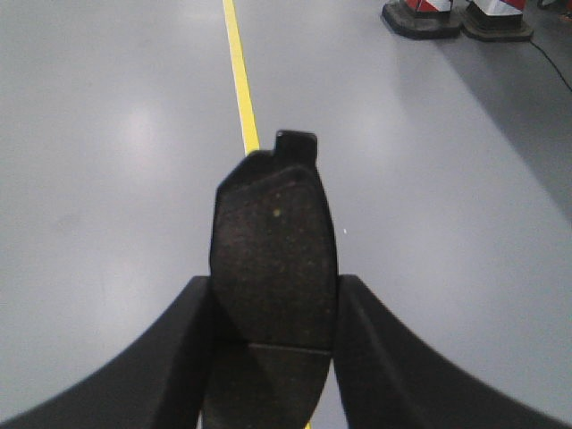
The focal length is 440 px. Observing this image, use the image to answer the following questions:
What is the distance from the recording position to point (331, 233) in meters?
0.128

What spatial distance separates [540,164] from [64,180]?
1.670 metres

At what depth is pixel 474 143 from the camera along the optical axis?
1.689 meters

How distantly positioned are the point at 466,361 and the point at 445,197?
56.9 cm

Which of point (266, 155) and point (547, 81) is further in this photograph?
point (547, 81)

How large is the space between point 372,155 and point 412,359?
1.574 metres

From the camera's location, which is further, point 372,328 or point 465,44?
point 465,44

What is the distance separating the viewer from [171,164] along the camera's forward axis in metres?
1.523

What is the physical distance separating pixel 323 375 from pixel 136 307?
1108mm

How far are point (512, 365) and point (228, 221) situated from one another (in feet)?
3.995

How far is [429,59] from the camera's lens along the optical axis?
6.909 ft

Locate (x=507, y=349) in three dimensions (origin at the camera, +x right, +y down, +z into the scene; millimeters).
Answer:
(594, 390, 1130)

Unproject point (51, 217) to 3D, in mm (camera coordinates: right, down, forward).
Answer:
(-672, 66, 1345)

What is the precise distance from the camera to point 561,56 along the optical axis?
7.190 feet

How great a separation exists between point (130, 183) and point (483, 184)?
1.198 meters

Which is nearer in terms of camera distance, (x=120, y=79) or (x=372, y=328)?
(x=372, y=328)

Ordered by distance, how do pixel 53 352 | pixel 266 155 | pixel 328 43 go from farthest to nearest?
pixel 328 43
pixel 53 352
pixel 266 155

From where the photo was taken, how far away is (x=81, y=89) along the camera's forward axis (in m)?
1.803

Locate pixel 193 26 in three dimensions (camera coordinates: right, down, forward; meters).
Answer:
(-0.402, -0.848, 2.214)

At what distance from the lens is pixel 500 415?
2.87 inches

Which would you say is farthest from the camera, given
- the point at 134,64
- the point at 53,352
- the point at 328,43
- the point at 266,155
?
the point at 328,43

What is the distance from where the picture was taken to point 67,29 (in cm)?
214.1

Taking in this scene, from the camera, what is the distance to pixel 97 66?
1926mm
